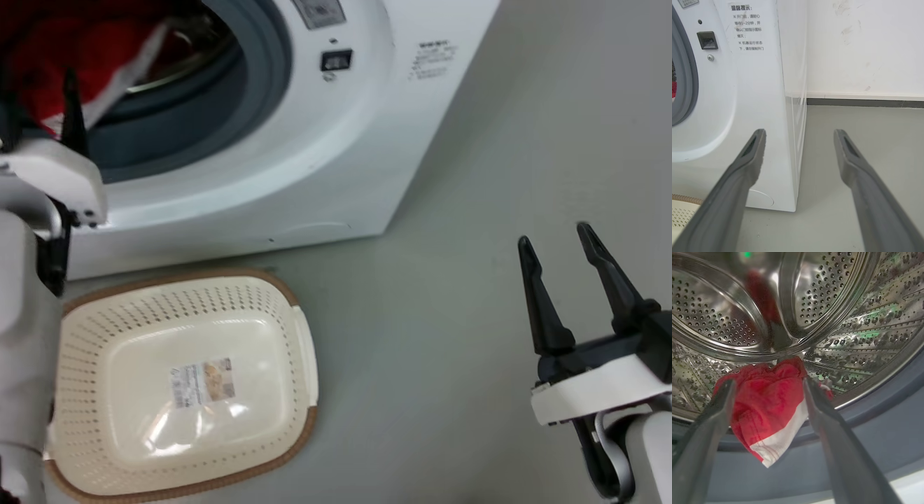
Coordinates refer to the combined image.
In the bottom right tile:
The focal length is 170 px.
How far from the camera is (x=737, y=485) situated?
164 mm

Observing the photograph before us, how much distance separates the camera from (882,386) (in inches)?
8.92

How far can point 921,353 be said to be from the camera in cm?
19.9

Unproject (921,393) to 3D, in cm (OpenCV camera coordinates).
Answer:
(12.0, 1.5, 18.4)

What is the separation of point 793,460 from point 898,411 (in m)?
0.125

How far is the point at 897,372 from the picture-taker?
0.721ft

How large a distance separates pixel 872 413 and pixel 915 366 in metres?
0.068

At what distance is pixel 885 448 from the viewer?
0.183 meters

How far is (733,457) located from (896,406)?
184 millimetres

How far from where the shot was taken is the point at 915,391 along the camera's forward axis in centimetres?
19.0

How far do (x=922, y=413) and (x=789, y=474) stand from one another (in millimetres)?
144

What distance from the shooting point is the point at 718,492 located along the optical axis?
15.5 cm

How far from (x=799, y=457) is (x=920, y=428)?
0.405 ft

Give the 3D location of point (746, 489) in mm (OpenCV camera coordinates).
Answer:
(-51, 110, 165)

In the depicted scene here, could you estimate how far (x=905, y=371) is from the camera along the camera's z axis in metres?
0.211

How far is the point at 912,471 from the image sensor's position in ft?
0.534

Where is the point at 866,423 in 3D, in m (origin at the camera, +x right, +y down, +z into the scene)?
(0.077, 0.053, 0.210)
